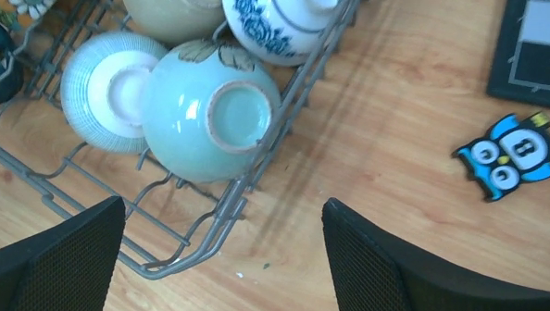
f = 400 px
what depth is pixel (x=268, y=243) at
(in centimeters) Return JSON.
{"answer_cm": 35.0}
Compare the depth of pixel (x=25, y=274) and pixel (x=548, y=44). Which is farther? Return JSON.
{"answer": "pixel (x=548, y=44)"}
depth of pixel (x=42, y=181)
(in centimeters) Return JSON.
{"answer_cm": 32.7}
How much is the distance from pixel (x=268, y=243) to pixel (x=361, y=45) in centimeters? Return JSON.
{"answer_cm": 19.8}
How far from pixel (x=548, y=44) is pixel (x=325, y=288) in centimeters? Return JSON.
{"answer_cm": 26.1}
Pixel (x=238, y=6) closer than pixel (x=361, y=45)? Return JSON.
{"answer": true}
